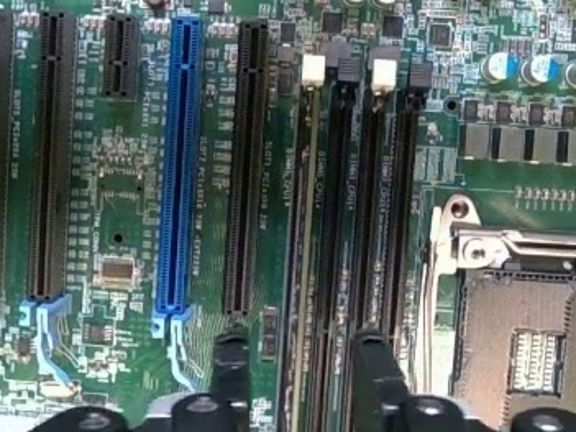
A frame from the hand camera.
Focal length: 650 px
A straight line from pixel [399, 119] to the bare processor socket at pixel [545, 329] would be 8.1 centimeters long.
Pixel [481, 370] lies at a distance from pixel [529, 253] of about 4.0 centimeters.
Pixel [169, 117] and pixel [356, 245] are 7.0 centimeters apart.
